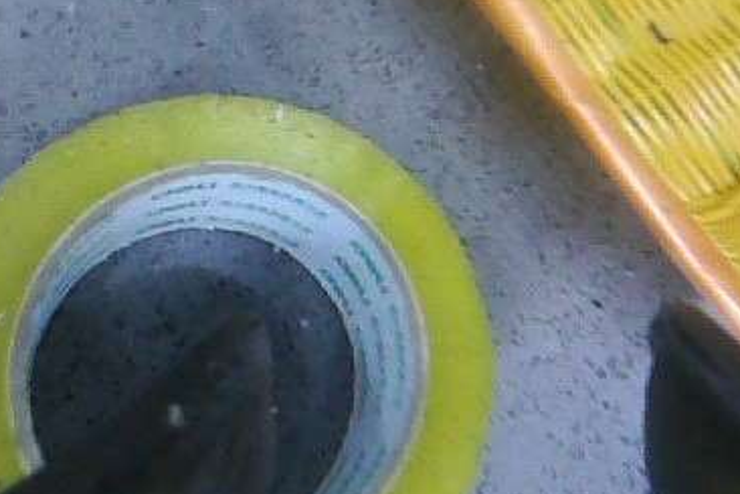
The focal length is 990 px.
(1) Is the tape rightward of where the gripper currently is?
Solution: no
(2) how far till the fingertips are even with the tape
Use cm.
Solution: 10.0 centimetres
